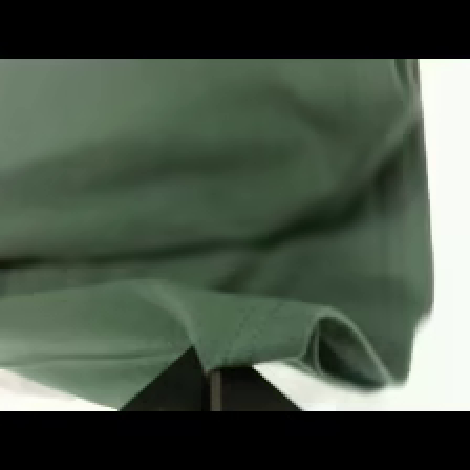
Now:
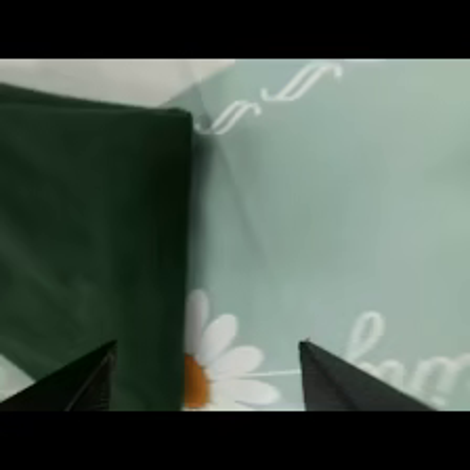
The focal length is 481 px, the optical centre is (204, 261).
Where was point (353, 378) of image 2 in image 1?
on the gripper
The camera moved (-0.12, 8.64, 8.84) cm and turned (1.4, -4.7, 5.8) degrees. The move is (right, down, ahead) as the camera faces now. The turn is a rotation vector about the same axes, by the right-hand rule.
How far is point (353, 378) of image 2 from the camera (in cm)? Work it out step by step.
Same point in image 1: it moves with the camera, so can't triangulate
Depth ≈ 15.4 cm
